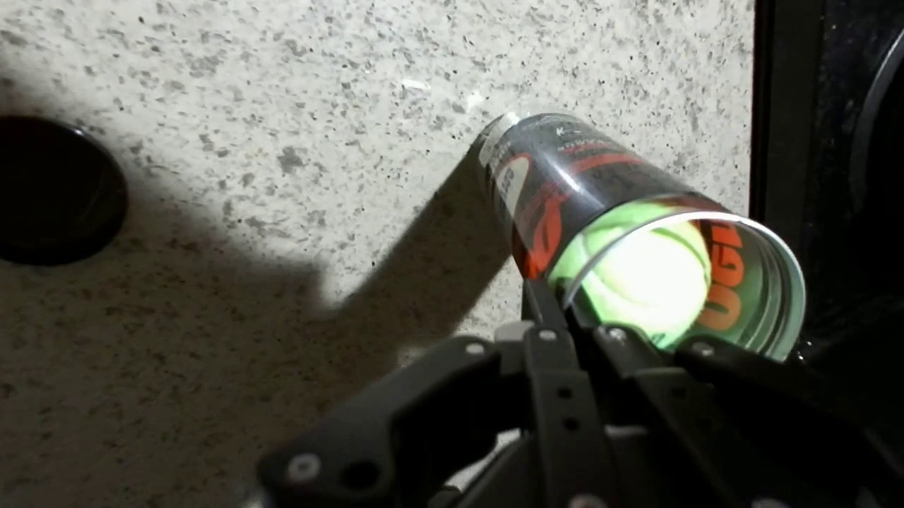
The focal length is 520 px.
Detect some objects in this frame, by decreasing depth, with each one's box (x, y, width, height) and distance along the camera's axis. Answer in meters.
1. black stove: [750, 0, 154, 402]; 0.416 m
2. black round lid: [0, 116, 127, 149]; 0.261 m
3. green tennis ball: [550, 203, 161, 146]; 0.191 m

